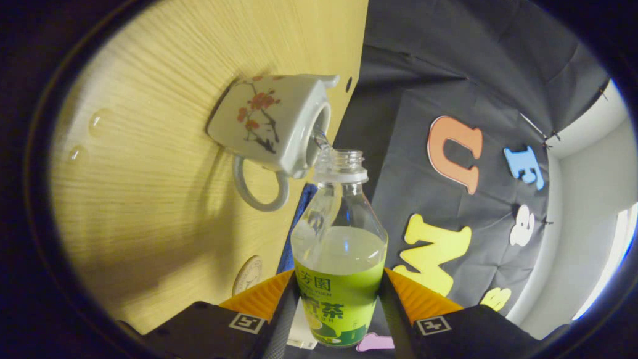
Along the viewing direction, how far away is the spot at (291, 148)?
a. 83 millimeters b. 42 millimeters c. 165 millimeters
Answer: a.
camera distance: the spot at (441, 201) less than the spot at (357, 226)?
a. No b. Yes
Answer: a.
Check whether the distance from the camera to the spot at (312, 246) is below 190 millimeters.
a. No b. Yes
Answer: b.
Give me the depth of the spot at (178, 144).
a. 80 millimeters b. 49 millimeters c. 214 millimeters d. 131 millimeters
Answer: a.
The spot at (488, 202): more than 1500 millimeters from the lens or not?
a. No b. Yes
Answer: a.
